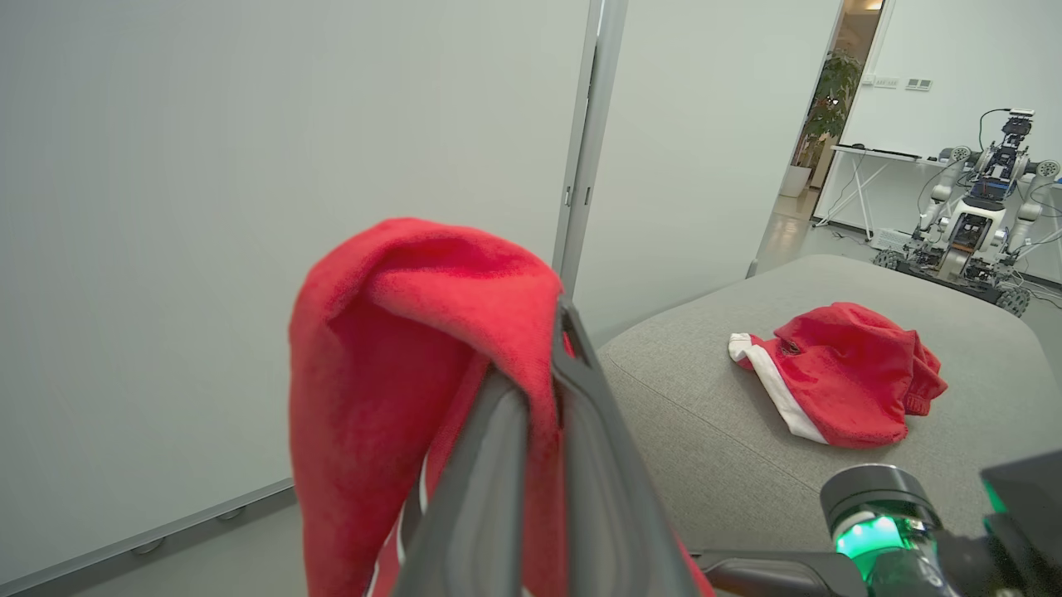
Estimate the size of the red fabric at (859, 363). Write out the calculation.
Actual size ≈ 12.7 cm
Edges: (801, 407), (904, 330)
Size in the image = sqrt((904 - 801)^2 + (407 - 330)^2) = 129 px
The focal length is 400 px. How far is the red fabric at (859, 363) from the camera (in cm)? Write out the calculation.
Distance = focal length * actual size / size in the image = 400 * 12.7 / 129 = 39.4 cm
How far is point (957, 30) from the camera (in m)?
2.426
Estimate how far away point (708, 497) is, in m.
0.413
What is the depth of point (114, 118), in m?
0.332
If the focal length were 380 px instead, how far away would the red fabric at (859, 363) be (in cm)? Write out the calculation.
Distance = focal length * actual size / size in the image = 380 * 12.7 / 129 = 37.4 cm
